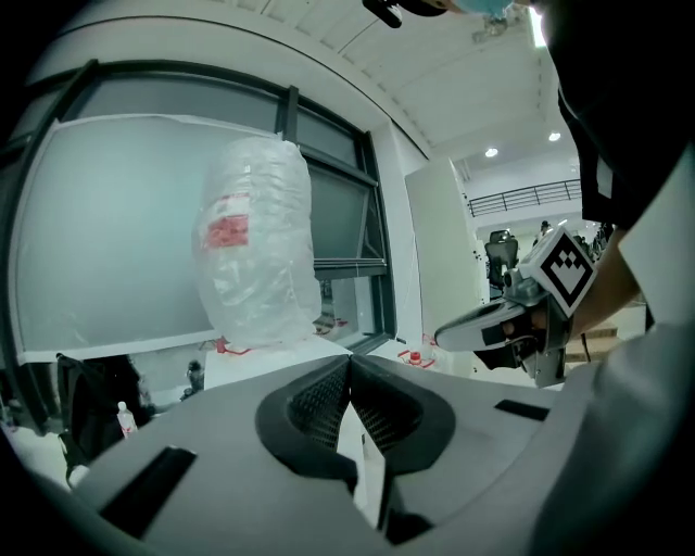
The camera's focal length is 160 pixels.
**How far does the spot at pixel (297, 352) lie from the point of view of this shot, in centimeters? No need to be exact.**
36 centimeters

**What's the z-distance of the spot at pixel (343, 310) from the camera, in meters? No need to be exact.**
1.87 meters

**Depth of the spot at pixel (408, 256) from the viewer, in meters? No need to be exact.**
1.44 meters

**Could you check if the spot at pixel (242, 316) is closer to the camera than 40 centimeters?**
yes

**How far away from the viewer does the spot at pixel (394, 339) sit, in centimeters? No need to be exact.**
157 centimeters

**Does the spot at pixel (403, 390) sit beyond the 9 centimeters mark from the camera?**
no

